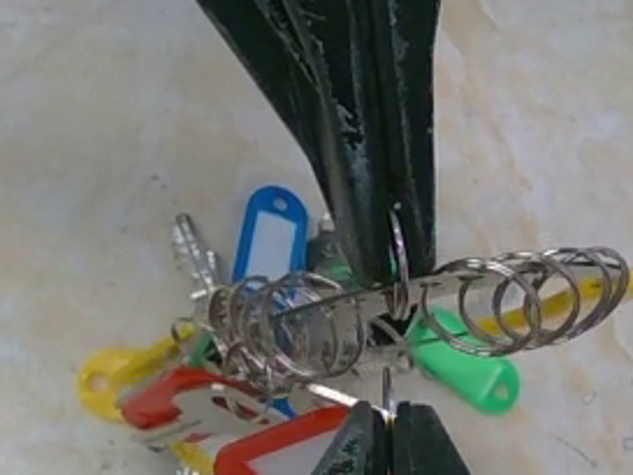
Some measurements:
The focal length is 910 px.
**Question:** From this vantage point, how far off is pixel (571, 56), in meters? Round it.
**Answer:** Close to 0.39 m.

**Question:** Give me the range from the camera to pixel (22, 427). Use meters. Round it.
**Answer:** Looks like 0.27 m.

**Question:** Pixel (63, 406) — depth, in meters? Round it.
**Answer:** Somewhere near 0.28 m.

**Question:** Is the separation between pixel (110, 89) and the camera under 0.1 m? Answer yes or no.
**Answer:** No

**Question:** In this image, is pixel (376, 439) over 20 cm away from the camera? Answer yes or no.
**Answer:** No

